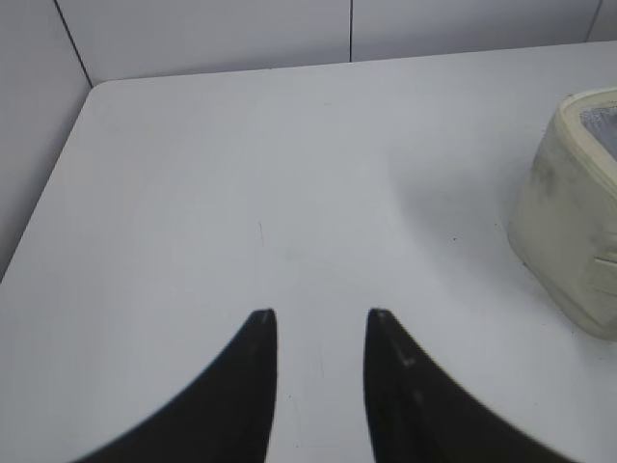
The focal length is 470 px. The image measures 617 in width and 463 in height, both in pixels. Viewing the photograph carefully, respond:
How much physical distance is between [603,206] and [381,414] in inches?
11.74

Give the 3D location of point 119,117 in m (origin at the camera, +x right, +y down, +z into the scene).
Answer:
(-0.248, -0.129, 0.624)

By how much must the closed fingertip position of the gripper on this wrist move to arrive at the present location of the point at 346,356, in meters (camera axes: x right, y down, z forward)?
(0.028, 0.077, 0.260)

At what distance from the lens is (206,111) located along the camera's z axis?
62.6 cm

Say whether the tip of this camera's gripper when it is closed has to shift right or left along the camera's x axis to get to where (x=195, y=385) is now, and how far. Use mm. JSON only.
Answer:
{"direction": "left", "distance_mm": 22}

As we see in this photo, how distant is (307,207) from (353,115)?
0.568 ft

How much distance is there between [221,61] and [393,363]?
0.68 meters

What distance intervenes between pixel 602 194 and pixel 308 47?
1.600 feet

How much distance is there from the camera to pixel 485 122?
0.58 metres

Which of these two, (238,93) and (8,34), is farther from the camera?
(238,93)

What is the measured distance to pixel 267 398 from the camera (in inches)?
4.05

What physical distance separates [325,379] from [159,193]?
0.28 meters

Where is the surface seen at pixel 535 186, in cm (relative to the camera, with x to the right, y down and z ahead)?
(18.9, -2.4, 39.7)

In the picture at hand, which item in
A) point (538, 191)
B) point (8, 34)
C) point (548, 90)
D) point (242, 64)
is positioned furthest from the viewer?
point (242, 64)

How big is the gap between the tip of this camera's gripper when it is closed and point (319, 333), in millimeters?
282

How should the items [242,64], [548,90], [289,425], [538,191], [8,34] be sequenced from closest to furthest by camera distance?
[289,425] → [538,191] → [8,34] → [548,90] → [242,64]

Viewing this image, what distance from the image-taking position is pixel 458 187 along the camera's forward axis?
506 millimetres

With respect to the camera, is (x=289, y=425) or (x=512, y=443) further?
(x=289, y=425)

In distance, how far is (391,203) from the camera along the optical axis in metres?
0.49

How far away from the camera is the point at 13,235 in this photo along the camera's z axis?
50.2 cm

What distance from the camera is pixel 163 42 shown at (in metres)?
0.67

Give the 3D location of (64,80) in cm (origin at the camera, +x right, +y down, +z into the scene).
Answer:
(-31.8, -17.6, 62.2)

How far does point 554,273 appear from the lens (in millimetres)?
393

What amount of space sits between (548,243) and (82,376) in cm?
39.0

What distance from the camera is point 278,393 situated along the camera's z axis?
36.2cm

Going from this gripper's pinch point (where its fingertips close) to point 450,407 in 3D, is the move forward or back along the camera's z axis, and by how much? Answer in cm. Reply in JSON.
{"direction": "back", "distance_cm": 4.4}
